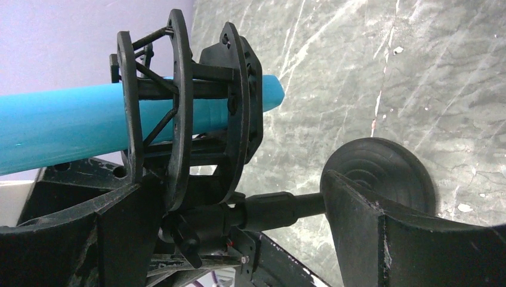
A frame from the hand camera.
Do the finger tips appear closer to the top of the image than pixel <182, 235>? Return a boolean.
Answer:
True.
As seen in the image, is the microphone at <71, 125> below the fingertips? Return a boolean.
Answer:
False.
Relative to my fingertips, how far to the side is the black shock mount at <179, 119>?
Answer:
2.4cm to the left, roughly.
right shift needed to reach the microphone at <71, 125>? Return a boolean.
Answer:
False
